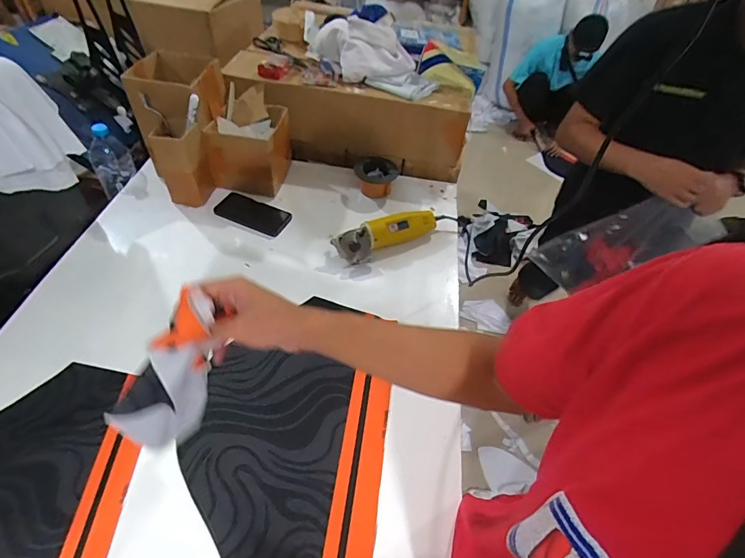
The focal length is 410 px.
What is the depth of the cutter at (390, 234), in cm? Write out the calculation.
Edge pixels: (338, 253), (433, 212)
True size across the line of sight ≈ 23.0 cm
Size in pixels = √((433 - 338)² + (253 - 212)²) = 103 px
Distance = focal length · true size / size in pixels = 410 · 23.0 / 103 = 91.6 cm
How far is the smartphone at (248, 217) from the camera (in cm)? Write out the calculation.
Edge pixels: (220, 201), (285, 227)
True size across the line of sight ≈ 16.5 cm
Size in pixels = √((285 - 220)² + (227 - 201)²) = 70 px
Distance = focal length · true size / size in pixels = 410 · 16.5 / 70 = 96.6 cm
